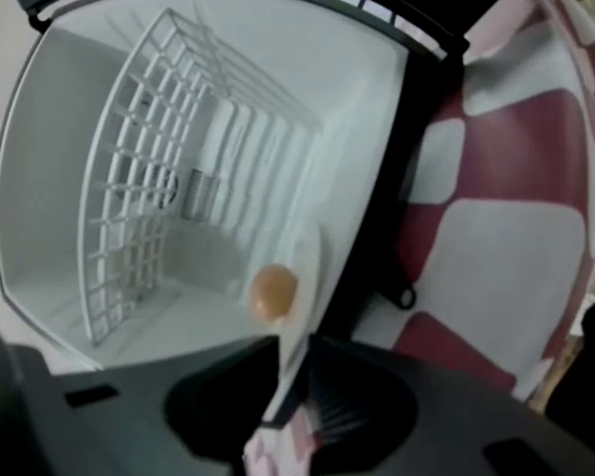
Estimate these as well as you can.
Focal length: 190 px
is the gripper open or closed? the gripper looks nearly closed, with just a narrow gap between its fingers.
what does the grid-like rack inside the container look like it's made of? plastic or coated wire
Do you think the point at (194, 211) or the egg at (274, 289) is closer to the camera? egg at (274, 289)
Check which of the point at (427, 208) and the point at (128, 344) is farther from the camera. point at (128, 344)
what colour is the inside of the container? white
